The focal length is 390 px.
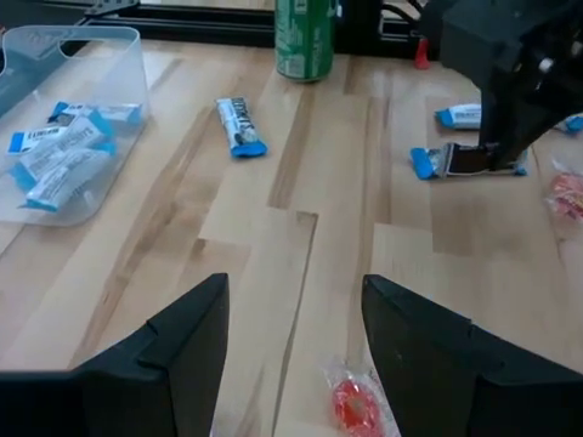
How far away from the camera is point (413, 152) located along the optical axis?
0.360 metres

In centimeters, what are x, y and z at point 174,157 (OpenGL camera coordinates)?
(-11.0, 5.7, -36.0)

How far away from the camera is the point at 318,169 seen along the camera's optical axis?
35.2cm

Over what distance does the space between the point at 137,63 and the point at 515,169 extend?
356mm

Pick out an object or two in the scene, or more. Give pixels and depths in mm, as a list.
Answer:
- red twist-wrapped sweet (355, 401): 218 mm

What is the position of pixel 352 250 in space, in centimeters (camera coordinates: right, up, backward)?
(4.4, -2.4, -29.3)

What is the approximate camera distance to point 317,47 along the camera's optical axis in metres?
0.418

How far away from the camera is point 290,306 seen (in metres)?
0.260

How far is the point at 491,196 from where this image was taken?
333 mm

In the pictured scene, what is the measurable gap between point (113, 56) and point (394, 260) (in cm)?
43.2

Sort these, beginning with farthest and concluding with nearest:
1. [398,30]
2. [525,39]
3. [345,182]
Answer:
[398,30] > [345,182] > [525,39]

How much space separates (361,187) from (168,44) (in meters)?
0.350

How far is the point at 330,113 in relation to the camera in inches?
16.16

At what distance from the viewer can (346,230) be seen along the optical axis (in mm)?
305

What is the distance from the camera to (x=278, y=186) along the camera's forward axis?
1.103ft

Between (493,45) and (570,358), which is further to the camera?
(570,358)

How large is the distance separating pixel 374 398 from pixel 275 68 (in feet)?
1.250

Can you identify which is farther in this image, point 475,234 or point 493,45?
point 475,234
